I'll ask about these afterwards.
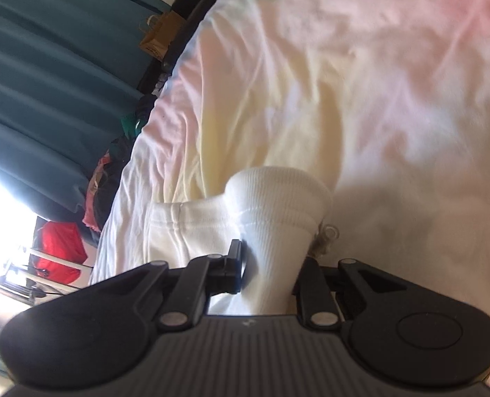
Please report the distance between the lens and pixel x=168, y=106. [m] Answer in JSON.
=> {"estimate_m": 0.450}
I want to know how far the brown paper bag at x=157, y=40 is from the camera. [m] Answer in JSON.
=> {"estimate_m": 1.148}
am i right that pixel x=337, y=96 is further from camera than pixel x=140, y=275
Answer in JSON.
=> {"estimate": true}
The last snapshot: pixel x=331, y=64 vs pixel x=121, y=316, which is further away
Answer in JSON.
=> {"estimate": "pixel x=331, y=64"}
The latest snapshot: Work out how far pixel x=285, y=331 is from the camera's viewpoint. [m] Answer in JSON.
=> {"estimate_m": 0.054}
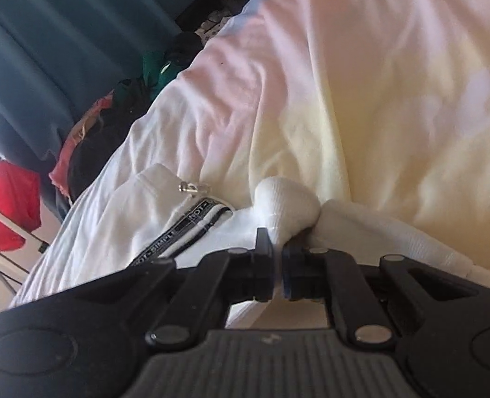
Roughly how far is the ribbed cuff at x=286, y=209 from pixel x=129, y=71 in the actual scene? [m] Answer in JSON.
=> {"estimate_m": 1.452}
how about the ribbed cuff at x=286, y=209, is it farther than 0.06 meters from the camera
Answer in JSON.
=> {"estimate": true}
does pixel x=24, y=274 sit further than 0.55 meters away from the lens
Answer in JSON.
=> {"estimate": true}
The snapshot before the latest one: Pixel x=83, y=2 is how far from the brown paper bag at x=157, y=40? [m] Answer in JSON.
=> {"estimate_m": 0.703}
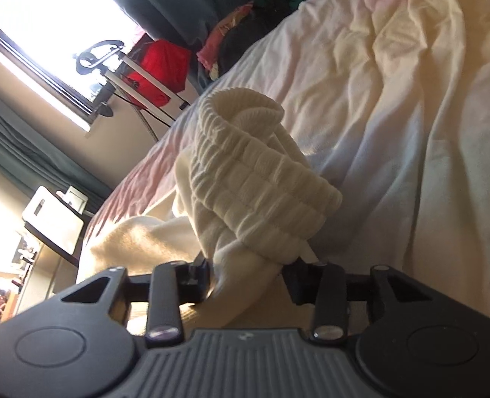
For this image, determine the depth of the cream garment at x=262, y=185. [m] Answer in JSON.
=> {"estimate_m": 0.099}
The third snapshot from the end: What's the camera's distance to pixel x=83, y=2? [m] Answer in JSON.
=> {"estimate_m": 1.033}
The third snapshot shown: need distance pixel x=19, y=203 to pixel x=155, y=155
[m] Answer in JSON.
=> {"estimate_m": 1.834}
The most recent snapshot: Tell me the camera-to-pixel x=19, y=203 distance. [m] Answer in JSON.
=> {"estimate_m": 1.656}
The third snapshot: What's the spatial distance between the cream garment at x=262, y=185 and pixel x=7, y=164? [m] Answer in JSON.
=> {"estimate_m": 2.336}
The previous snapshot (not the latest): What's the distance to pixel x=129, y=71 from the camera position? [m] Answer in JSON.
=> {"estimate_m": 1.374}
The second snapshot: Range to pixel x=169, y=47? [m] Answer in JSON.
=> {"estimate_m": 1.079}
